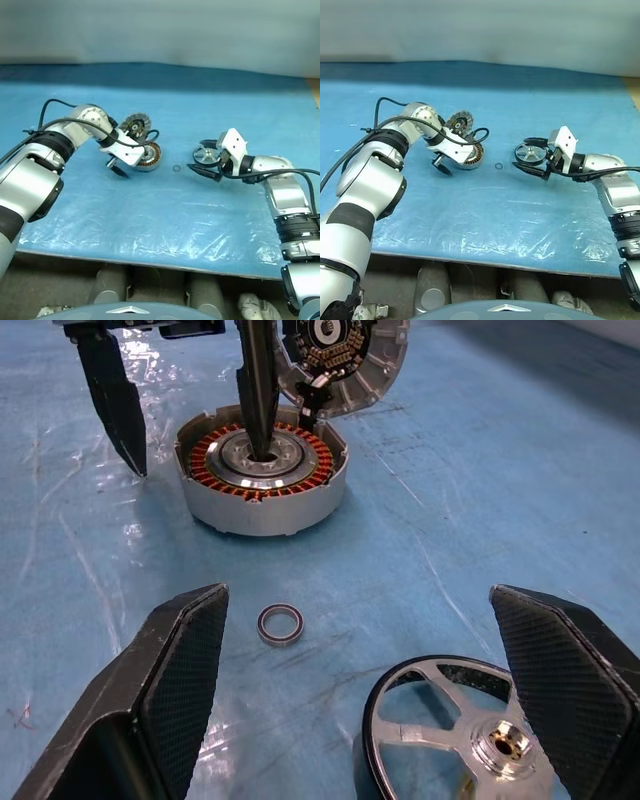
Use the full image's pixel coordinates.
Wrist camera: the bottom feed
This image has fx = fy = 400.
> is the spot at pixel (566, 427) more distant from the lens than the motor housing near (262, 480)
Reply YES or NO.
YES
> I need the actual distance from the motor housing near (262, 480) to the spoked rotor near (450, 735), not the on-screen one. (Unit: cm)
Approximately 14.0 centimeters.
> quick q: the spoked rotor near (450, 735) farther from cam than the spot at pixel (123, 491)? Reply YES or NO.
NO
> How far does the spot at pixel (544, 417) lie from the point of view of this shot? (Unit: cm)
33.9 centimeters or so.
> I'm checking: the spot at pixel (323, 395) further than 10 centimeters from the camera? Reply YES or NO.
YES
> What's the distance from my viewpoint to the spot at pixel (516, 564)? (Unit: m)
Close to 0.214 meters.
